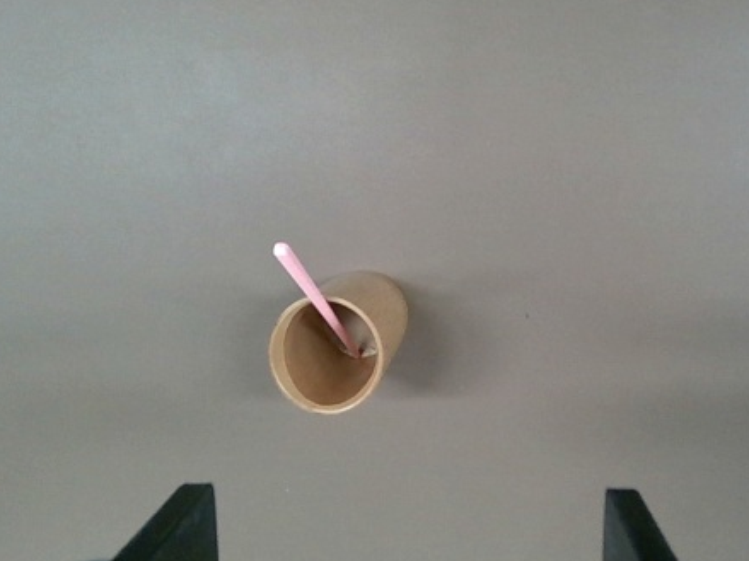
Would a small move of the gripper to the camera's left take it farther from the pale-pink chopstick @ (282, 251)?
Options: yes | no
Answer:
no
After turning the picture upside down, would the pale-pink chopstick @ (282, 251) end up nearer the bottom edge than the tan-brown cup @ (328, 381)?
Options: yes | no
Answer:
yes
